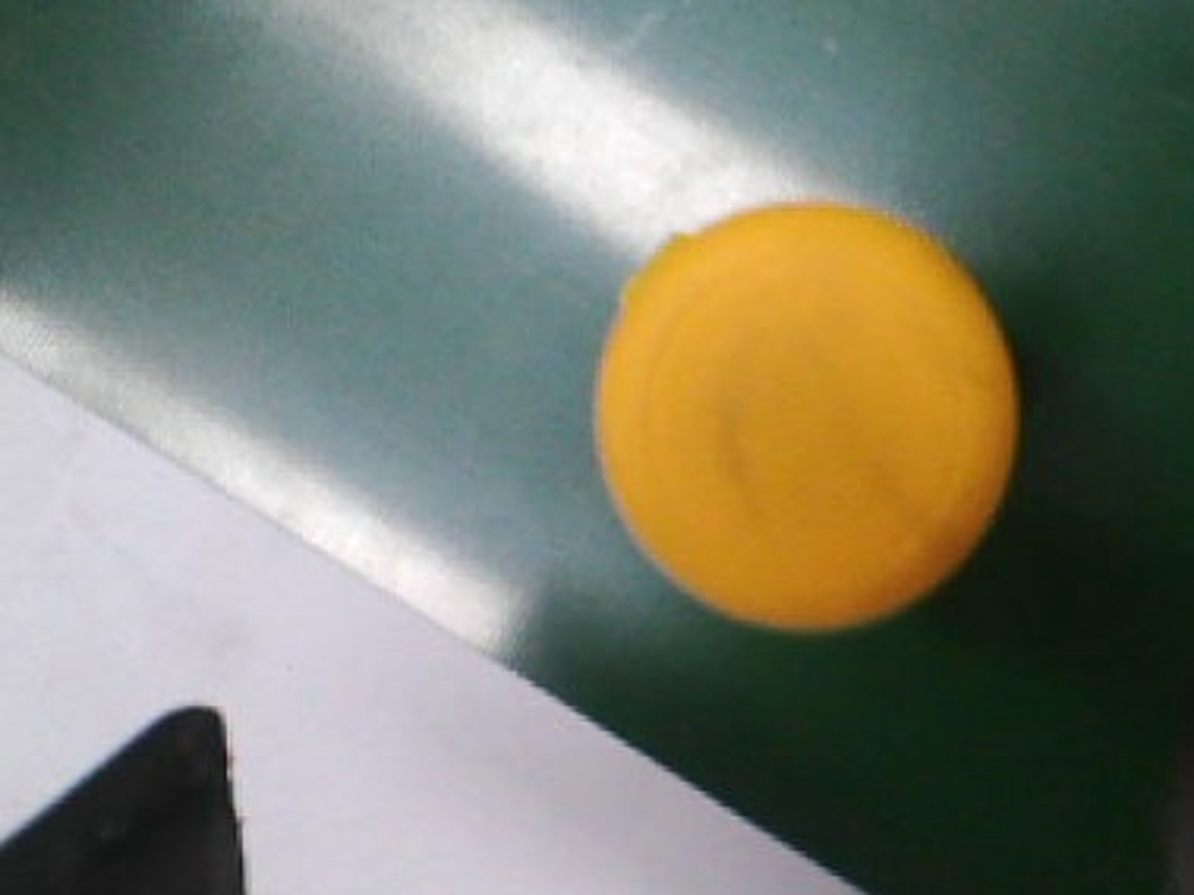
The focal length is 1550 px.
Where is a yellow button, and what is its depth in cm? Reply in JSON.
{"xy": [801, 414], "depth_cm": 15.5}
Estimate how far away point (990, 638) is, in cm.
21.0
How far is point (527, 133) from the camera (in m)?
0.21
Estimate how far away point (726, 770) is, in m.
0.21
